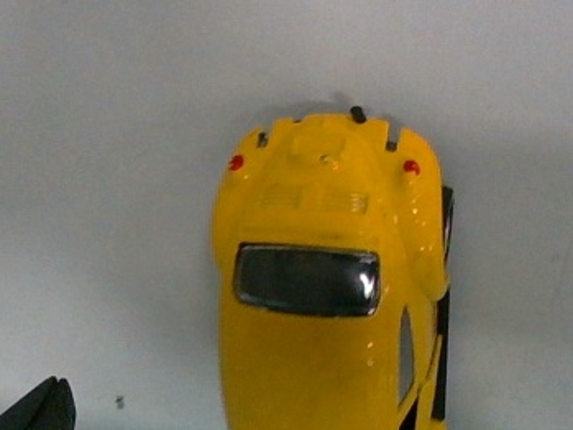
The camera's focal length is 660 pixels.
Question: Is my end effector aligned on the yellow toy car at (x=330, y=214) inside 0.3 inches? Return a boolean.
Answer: False

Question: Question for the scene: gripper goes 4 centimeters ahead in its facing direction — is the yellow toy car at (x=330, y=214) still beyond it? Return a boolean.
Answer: False

